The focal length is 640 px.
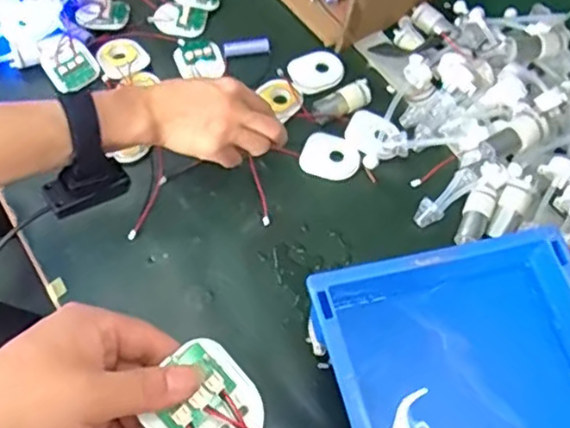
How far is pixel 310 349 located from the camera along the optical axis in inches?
21.84

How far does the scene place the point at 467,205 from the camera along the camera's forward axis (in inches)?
24.38

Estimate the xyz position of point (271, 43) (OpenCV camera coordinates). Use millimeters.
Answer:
(-16, -191, 721)

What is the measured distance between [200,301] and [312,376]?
12.0cm

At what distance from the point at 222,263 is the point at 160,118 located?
14.4cm

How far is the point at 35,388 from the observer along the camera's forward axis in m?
0.250

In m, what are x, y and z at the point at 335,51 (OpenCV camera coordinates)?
(0.056, -0.180, 0.709)

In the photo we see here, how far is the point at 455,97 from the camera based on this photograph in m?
0.663

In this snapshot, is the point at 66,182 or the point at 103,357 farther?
the point at 66,182

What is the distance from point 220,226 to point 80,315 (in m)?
0.328

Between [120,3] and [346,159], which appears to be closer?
[346,159]

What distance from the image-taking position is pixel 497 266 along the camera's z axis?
1.840 feet

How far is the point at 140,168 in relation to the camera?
0.635 m

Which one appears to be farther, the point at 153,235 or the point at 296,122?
the point at 296,122

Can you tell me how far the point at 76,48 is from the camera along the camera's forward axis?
0.676 m

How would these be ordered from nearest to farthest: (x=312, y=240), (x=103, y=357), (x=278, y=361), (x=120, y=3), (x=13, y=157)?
(x=103, y=357) < (x=13, y=157) < (x=278, y=361) < (x=312, y=240) < (x=120, y=3)

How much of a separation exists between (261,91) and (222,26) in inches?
4.27

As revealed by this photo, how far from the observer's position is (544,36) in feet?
2.173

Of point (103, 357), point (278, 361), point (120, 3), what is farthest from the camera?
point (120, 3)

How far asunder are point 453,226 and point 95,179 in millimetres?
339

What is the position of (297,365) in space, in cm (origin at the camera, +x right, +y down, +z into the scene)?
(1.0, 13.0, 55.1)

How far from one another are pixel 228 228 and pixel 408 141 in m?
0.199

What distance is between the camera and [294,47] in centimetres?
72.2
